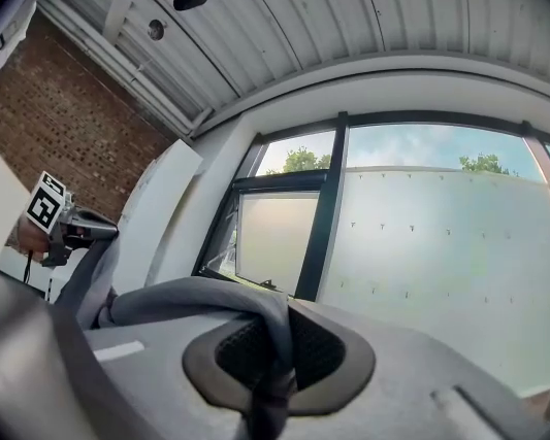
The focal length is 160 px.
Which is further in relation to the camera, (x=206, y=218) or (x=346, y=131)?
(x=206, y=218)

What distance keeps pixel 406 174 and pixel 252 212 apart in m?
1.166

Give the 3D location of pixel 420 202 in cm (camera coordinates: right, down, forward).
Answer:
(76.7, -9.9, 63.7)

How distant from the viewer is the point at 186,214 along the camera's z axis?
1095 mm

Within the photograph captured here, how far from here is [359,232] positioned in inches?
29.97

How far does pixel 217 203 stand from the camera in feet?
4.313

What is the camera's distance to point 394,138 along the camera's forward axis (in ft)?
2.823

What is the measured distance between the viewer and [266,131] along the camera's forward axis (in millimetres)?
1583

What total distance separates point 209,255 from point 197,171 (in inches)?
29.40

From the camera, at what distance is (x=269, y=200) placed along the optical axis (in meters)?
1.272

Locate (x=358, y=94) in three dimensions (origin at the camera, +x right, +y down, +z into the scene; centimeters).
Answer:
(61.6, -96.1, 90.8)

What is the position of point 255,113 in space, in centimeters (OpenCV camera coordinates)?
(-20.5, -106.3, 139.9)

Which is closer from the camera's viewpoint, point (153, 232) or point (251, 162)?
point (153, 232)

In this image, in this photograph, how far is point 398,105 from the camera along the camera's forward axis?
83.5 cm

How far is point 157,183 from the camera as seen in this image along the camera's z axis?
908 millimetres

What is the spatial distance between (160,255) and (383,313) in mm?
1373

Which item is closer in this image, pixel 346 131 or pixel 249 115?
pixel 346 131

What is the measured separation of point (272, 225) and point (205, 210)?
1.850 feet

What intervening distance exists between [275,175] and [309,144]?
444 mm

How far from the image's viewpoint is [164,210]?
964 millimetres

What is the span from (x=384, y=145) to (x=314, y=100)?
26.70 inches

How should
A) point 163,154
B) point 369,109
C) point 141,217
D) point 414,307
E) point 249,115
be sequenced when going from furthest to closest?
1. point 249,115
2. point 163,154
3. point 369,109
4. point 141,217
5. point 414,307

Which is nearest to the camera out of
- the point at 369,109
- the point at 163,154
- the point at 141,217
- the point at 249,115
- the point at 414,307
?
the point at 414,307
